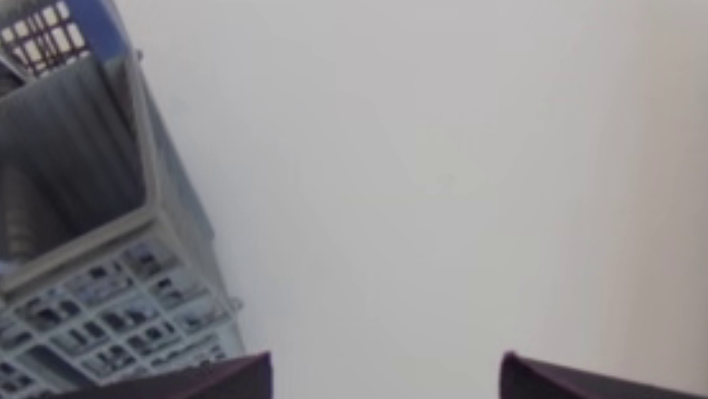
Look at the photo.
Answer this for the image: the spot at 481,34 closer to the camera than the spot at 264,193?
no
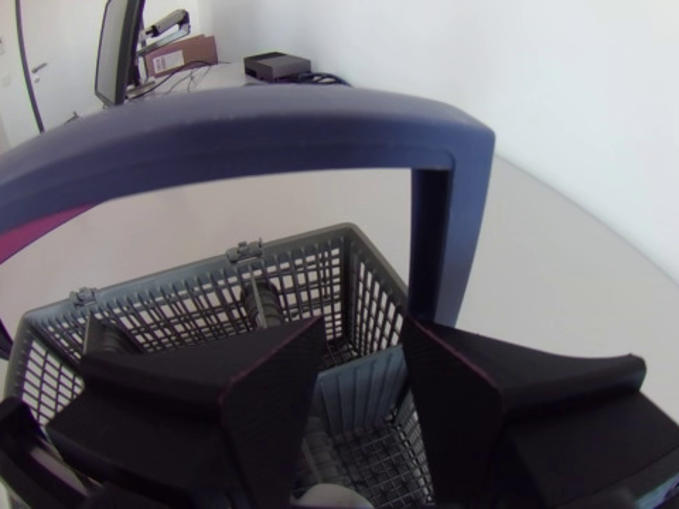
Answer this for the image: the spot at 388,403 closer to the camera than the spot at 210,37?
yes
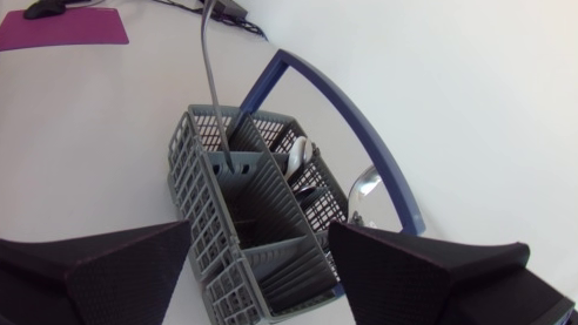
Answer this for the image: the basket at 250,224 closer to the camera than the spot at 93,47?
yes
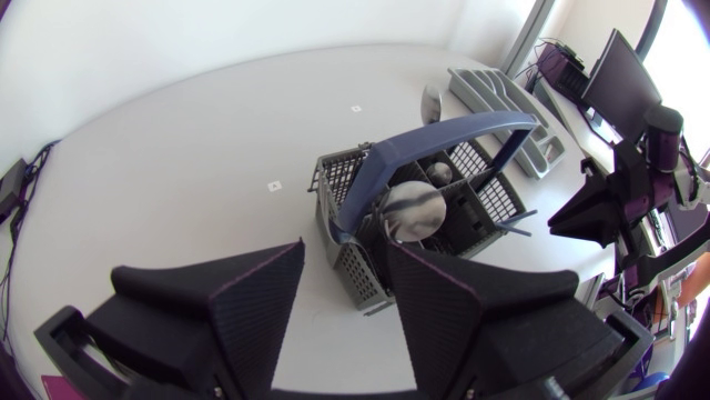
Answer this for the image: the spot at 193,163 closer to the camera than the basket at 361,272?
no
